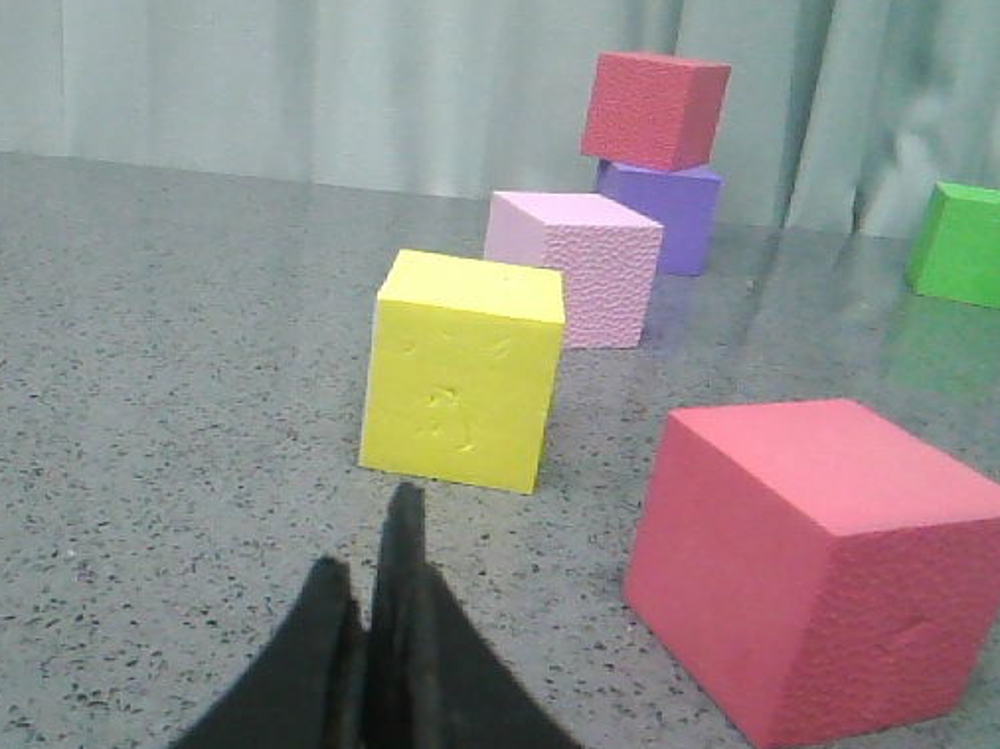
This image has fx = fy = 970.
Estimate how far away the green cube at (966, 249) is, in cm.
58.0
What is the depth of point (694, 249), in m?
0.590
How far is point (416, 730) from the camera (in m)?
0.086
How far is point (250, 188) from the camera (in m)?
0.694
